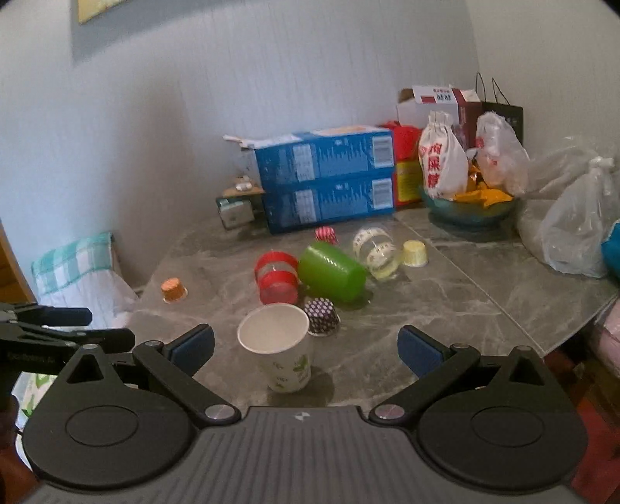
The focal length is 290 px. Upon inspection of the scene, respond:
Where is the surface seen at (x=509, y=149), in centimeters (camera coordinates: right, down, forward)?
(39.1, -20.8, 42.1)

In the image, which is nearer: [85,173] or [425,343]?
[425,343]

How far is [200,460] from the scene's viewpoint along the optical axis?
0.04m

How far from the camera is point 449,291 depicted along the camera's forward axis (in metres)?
0.39

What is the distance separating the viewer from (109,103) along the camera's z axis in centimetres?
65.8

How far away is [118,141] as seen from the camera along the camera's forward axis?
0.72 meters

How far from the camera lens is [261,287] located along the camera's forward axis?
400 mm

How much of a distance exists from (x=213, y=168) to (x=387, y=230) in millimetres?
546

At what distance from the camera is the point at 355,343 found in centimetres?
33.7

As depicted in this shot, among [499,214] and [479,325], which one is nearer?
[479,325]

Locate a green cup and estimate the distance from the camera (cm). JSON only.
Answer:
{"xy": [333, 271], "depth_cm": 39.2}

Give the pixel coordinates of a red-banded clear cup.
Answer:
(277, 277)

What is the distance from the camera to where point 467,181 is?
0.53 m

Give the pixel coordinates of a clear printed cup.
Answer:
(376,248)

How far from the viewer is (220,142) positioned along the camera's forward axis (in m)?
0.79

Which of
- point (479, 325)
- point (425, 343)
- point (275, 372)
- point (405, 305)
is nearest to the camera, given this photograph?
point (425, 343)

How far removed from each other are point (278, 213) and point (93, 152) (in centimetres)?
67.9

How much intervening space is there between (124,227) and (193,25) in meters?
0.69

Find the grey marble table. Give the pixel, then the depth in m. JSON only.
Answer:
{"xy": [445, 310], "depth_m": 0.353}

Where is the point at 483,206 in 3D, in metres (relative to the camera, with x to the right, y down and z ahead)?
(0.334, -0.096, 0.460)

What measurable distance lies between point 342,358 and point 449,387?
0.27 metres
